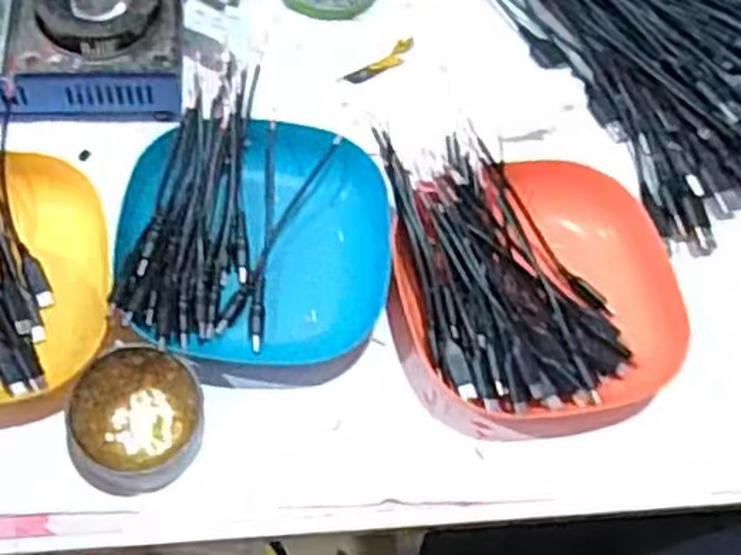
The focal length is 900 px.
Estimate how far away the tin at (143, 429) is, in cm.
42.9
